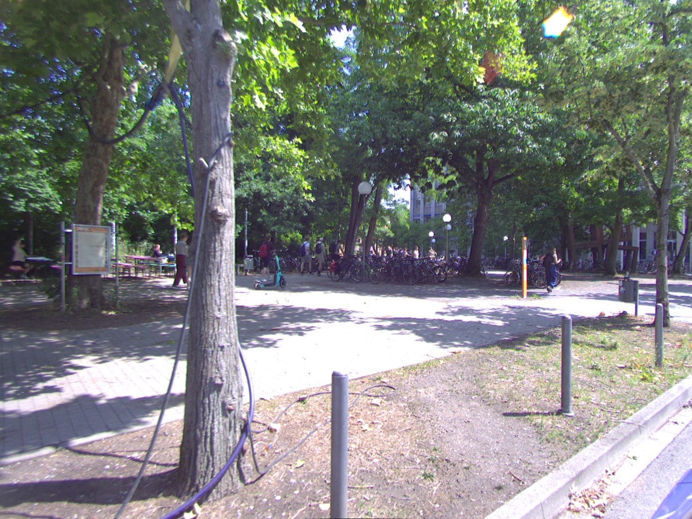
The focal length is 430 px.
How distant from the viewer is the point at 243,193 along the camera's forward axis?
75.4ft

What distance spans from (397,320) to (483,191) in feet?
47.8

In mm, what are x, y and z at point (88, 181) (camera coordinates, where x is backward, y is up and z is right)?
(-14099, 2421, -8295)

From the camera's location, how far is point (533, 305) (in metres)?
10.6

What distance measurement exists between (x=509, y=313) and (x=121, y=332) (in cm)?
745

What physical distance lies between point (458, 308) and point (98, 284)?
11.4 metres

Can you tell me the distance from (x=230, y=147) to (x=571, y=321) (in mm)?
8073

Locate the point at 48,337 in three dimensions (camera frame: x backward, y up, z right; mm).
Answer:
(-6252, -1071, -4216)

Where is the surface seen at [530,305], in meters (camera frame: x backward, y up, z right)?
(-10.93, -1.13, 4.75)

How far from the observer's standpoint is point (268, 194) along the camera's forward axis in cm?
2393

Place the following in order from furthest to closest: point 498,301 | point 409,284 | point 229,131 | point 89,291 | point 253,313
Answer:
point 409,284, point 89,291, point 498,301, point 253,313, point 229,131

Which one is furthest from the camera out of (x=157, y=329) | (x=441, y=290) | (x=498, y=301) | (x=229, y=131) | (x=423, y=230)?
(x=423, y=230)

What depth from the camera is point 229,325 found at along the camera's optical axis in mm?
7318

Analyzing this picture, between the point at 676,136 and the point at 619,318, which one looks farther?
the point at 619,318

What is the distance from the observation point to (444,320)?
26.9 ft

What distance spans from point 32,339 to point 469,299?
9.59 meters

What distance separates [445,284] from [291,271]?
10.00 metres

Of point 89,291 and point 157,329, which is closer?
point 157,329

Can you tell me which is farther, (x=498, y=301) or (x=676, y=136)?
(x=498, y=301)

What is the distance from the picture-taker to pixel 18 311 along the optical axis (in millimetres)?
8702

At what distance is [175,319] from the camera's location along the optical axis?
25.6 ft

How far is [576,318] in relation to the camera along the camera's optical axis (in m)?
8.83

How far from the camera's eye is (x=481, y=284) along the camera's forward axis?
17.6 metres
